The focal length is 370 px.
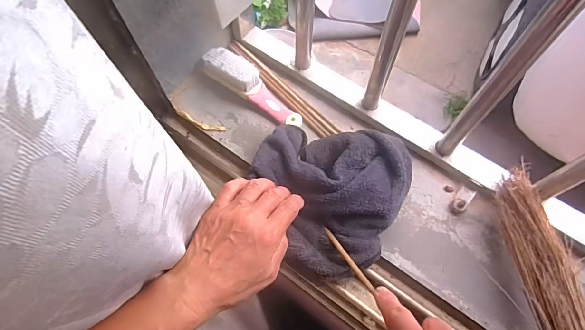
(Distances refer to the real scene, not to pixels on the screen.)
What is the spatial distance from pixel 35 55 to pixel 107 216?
0.076 metres

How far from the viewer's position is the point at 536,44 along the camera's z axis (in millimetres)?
286

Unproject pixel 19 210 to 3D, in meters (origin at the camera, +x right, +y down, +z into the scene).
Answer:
(-0.077, 0.013, 0.100)

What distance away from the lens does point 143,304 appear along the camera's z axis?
0.985 ft

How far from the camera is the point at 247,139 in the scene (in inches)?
18.50

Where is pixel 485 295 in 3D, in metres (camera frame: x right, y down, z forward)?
(0.208, 0.140, 0.397)

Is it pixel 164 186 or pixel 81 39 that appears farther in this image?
pixel 164 186

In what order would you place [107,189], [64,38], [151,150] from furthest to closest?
[151,150] > [107,189] > [64,38]

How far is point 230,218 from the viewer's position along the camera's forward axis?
0.335 m

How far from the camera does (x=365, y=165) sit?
0.404 meters

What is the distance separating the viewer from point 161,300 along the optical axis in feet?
0.988

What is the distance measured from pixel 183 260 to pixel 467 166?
34.7 centimetres

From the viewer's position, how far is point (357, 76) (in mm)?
1760

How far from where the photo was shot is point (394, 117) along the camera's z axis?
1.606 feet

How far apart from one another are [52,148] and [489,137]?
1.531 meters

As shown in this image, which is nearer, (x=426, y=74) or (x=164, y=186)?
(x=164, y=186)

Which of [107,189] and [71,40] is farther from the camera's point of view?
[107,189]

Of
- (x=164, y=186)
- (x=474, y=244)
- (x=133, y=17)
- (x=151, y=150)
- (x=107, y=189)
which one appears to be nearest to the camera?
(x=107, y=189)

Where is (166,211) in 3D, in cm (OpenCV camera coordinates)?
(-8.1, 3.0, 23.3)

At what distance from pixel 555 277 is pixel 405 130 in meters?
0.222

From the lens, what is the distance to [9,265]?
0.108m

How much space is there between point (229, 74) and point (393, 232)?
0.280 m

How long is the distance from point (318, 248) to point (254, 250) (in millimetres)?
92
